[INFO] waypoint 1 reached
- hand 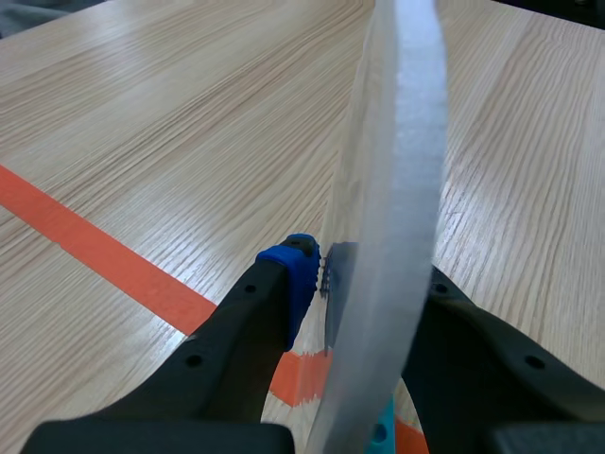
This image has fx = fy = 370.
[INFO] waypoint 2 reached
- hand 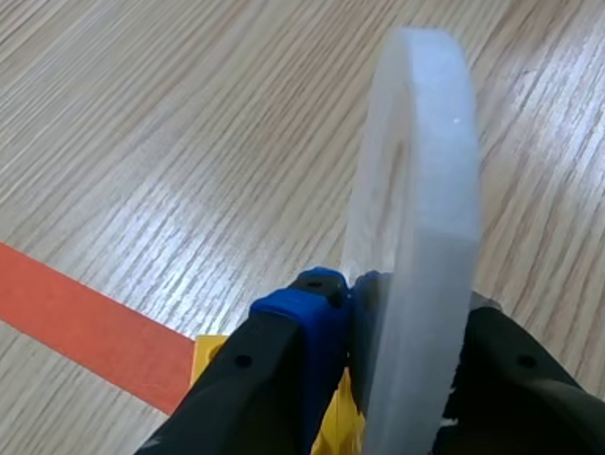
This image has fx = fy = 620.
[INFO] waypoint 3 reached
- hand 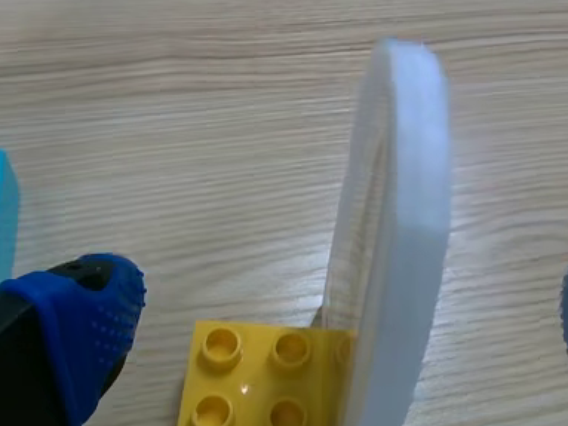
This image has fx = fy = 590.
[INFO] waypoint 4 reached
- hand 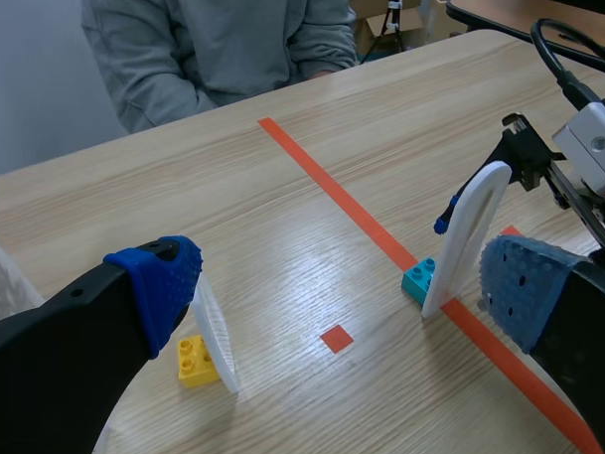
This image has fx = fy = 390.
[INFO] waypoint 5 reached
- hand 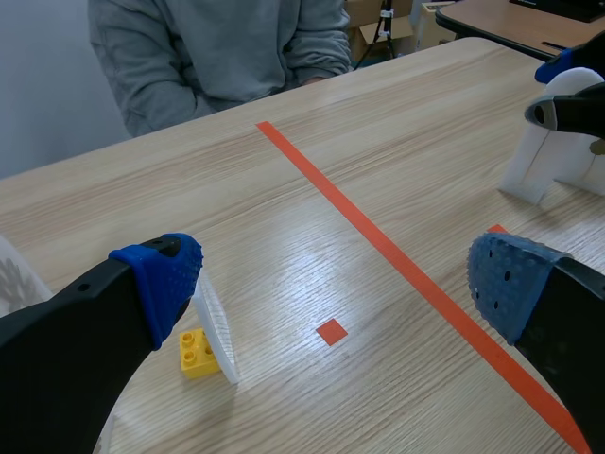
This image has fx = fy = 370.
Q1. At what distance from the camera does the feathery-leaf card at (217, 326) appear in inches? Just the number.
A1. 9.8

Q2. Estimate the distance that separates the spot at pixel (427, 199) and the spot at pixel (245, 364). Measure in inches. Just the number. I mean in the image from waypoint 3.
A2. 3.3

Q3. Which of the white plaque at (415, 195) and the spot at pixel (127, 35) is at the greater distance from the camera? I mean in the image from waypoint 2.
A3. spot at pixel (127, 35)

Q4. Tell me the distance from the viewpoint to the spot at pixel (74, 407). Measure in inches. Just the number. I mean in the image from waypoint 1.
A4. 6.0

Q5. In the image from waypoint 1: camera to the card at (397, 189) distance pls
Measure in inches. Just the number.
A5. 2.2

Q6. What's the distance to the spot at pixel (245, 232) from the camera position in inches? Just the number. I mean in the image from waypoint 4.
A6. 15.8

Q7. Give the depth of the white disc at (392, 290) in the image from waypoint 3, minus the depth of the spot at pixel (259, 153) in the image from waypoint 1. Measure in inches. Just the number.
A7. -7.7

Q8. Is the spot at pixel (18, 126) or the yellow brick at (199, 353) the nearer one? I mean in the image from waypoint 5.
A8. yellow brick at (199, 353)

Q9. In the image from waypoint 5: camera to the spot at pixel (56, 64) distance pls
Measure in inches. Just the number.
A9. 37.8

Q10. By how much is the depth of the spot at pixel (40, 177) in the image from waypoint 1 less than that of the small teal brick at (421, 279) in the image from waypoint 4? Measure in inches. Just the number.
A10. 4.0

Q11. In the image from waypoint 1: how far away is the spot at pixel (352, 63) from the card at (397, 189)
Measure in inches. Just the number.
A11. 12.8

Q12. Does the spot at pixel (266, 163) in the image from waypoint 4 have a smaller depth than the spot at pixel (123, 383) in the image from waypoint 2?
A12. no

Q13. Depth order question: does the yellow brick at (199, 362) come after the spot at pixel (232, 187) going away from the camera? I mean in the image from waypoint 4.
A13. no

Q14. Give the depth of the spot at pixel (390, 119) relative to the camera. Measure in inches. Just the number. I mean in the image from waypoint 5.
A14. 21.4

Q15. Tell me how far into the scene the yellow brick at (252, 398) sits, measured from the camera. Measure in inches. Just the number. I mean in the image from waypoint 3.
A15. 5.0

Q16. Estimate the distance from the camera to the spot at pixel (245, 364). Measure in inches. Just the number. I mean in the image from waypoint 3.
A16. 5.2

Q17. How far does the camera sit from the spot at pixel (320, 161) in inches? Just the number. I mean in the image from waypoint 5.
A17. 18.8

